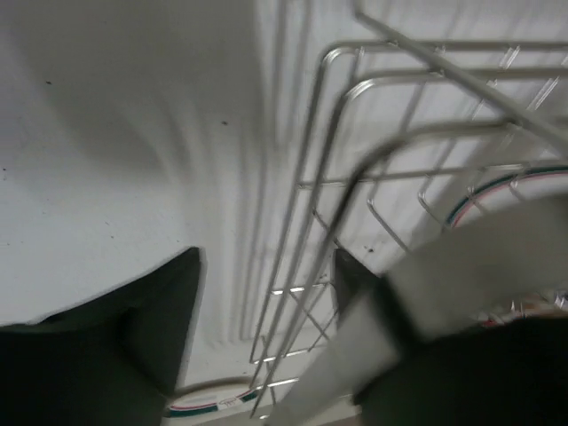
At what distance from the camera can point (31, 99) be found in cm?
12.3

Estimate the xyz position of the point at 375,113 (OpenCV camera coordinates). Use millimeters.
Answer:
(47, -50, 167)

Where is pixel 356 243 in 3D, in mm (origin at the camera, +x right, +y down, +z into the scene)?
(61, 21, 270)

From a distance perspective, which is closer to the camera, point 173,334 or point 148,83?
point 173,334

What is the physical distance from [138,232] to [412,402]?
0.563ft

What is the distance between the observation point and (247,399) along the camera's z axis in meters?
0.722

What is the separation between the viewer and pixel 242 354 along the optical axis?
45.3cm

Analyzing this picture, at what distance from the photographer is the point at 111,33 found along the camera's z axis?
11.2 cm

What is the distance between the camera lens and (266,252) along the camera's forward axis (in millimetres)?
251

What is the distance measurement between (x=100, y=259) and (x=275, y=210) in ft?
0.362

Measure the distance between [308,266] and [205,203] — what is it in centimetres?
12.4

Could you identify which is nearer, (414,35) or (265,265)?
(414,35)

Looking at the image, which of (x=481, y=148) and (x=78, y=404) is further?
(x=481, y=148)

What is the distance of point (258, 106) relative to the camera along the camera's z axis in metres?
0.148

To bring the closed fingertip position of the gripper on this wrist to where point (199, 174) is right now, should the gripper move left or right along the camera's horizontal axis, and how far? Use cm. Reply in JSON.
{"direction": "left", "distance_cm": 3.3}

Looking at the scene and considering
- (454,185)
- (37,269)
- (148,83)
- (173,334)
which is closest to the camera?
(173,334)

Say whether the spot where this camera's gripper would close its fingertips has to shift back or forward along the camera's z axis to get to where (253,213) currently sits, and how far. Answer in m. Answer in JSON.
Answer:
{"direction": "forward", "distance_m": 0.060}

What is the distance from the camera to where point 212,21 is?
0.116 metres

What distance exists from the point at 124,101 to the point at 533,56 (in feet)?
0.601

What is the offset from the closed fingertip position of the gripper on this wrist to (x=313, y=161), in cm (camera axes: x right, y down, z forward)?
(2.5, -4.6, 3.6)

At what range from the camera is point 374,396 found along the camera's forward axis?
78mm

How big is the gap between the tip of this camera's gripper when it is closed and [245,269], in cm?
11.8

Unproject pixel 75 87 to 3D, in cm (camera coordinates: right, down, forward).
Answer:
(-7.2, -4.6, 12.3)

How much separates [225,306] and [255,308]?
32mm

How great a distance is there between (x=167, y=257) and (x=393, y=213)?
15.8cm

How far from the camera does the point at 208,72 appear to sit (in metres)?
0.130

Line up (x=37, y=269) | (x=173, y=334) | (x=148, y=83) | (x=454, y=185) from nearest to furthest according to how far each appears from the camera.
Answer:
1. (x=173, y=334)
2. (x=148, y=83)
3. (x=37, y=269)
4. (x=454, y=185)
